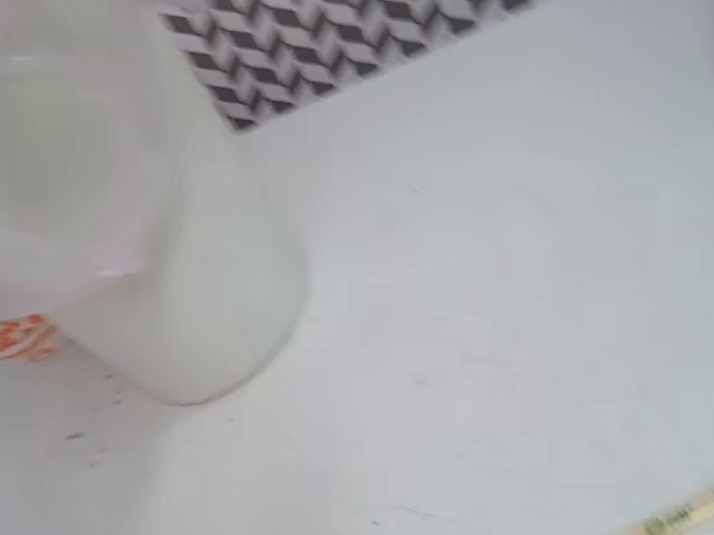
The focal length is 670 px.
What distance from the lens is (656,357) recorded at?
0.34 meters

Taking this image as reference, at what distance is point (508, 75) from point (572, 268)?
177mm

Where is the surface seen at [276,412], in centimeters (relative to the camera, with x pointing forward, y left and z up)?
(41.2, 5.0, -8.8)

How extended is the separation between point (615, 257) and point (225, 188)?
21.4 centimetres

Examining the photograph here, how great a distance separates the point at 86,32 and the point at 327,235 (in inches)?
9.42

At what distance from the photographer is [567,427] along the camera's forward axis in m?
0.33

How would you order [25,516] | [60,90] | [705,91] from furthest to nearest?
[25,516], [705,91], [60,90]

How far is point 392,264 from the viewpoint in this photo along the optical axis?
0.45 meters

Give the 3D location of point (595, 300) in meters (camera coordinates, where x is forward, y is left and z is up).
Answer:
(0.370, -0.125, -0.019)

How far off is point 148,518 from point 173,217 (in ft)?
0.62

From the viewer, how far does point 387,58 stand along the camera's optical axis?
0.67 metres

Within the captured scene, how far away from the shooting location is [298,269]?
0.46 metres

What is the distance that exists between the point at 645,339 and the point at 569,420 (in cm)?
5.3

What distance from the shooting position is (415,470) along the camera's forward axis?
1.160 feet

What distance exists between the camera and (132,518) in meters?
0.41

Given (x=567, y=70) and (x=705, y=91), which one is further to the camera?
(x=567, y=70)

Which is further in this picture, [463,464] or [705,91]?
[705,91]

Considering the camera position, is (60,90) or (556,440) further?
(556,440)

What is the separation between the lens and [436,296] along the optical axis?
41.7cm

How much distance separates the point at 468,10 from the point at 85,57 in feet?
1.41

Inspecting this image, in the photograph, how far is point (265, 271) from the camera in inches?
16.50

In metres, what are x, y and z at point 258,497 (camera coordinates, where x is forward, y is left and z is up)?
(0.381, 0.058, -0.129)

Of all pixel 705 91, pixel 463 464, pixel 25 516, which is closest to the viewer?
pixel 463 464
